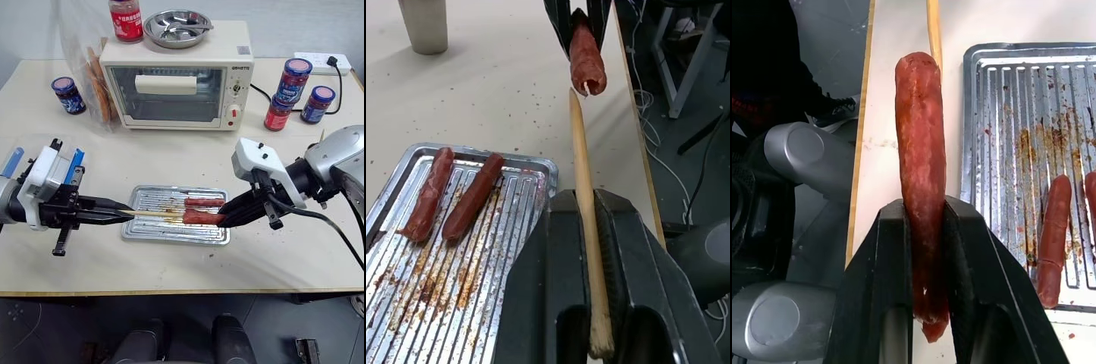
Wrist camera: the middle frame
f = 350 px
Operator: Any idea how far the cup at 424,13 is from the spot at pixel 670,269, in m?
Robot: 0.451 metres.
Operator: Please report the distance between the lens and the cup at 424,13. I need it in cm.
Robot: 41.9 centimetres.
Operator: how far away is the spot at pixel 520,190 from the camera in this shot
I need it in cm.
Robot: 29.9 centimetres.
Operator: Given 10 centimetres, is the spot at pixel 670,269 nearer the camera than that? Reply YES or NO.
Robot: YES.
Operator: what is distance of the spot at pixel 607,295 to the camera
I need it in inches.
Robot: 2.7 inches.
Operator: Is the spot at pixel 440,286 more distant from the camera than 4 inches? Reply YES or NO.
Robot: YES.
